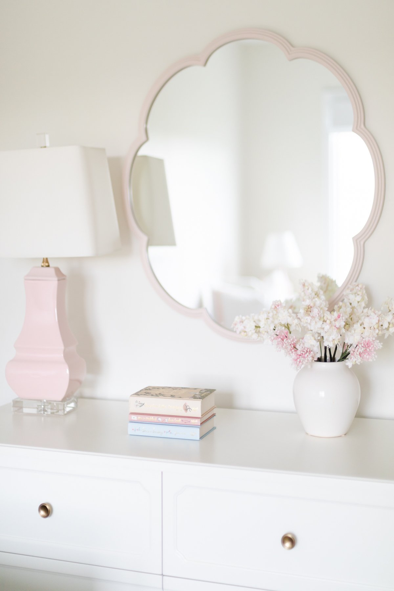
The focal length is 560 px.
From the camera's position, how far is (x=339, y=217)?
159cm

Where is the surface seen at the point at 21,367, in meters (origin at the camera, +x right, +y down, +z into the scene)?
(-0.53, 0.22, 1.67)

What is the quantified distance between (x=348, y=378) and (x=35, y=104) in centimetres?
136

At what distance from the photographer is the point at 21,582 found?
146cm

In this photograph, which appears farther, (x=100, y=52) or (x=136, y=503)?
(x=100, y=52)

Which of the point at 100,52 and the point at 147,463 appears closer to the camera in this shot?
the point at 147,463

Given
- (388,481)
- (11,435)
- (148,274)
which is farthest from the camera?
(148,274)

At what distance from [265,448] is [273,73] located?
1055mm

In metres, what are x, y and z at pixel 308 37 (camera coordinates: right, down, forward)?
(0.32, -0.74, 1.60)

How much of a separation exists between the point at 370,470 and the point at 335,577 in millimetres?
248

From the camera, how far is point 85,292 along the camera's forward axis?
74.3 inches

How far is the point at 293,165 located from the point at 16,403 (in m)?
1.10

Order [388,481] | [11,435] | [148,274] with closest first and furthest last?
[388,481], [11,435], [148,274]

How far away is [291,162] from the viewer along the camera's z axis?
162cm

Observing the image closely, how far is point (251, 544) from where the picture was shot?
127 centimetres

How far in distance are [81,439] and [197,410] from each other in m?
0.31

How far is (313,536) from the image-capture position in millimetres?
1230

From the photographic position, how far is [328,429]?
1396mm

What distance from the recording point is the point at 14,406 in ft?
5.60

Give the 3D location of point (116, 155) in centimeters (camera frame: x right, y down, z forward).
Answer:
(-26, -45, 180)

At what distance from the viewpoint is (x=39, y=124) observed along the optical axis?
1.89m

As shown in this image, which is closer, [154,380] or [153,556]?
[153,556]

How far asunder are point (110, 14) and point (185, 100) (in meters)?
0.39
